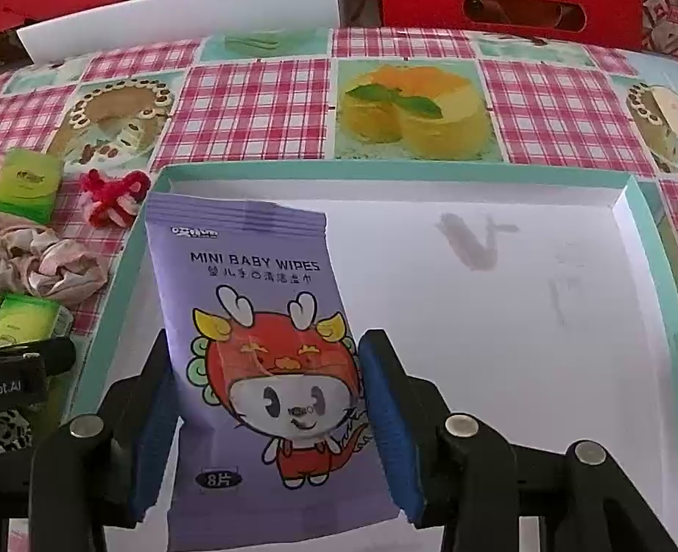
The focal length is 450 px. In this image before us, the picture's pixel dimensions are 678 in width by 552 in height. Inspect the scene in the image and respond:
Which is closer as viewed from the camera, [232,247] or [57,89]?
[232,247]

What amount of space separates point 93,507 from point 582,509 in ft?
0.259

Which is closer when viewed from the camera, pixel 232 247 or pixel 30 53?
pixel 232 247

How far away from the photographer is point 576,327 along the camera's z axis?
21.6 centimetres

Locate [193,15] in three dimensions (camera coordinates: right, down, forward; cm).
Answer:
(-14.4, -26.8, 39.1)

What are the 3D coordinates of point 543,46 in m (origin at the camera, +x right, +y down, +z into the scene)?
(0.195, -0.199, 0.343)

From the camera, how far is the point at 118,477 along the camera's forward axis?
0.065 metres

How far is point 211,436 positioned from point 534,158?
0.265 meters

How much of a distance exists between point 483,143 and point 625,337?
155 mm

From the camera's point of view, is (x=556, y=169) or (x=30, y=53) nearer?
(x=556, y=169)

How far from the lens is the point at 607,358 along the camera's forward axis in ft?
0.675

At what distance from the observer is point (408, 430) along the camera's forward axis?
82mm

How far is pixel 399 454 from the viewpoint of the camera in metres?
0.084

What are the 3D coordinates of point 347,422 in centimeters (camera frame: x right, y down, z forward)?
(0.3, 3.6, 10.6)

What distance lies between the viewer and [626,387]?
0.196 meters

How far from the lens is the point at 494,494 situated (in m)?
0.065

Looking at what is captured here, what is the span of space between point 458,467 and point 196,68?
1.218 ft

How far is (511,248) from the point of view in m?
0.241

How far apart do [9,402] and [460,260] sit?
22.3 cm

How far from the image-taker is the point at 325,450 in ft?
0.332

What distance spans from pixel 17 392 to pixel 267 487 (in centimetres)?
11.2

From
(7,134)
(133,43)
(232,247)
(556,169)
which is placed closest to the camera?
(232,247)

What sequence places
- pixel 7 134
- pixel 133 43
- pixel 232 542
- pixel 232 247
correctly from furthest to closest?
pixel 133 43 > pixel 7 134 > pixel 232 247 > pixel 232 542
